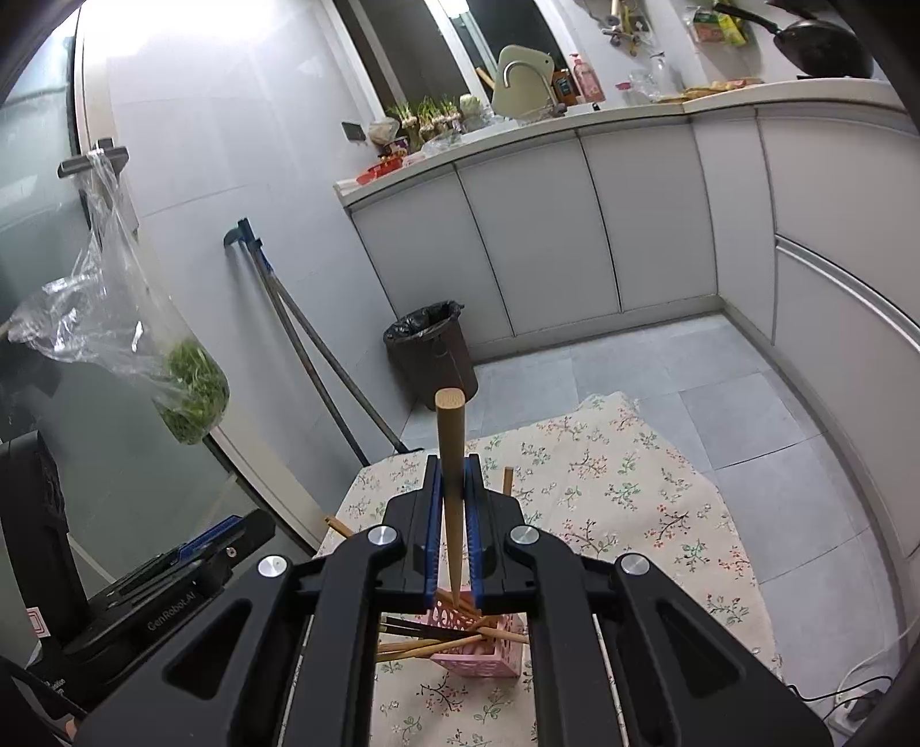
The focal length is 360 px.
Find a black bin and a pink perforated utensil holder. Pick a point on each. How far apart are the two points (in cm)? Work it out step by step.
Black bin: pixel (426, 346), depth ≈ 106.6 cm
Pink perforated utensil holder: pixel (493, 657), depth ≈ 22.0 cm
Difference across the image ≈ 34.6 cm
Depth difference = 106.6 − 22.0 = 84.6 cm
Distance = √(difference across the image² + depth difference²) = √(34.6² + 84.6²) = 91.4 cm
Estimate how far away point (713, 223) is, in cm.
86.9
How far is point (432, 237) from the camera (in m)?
1.12
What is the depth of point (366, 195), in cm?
105.2
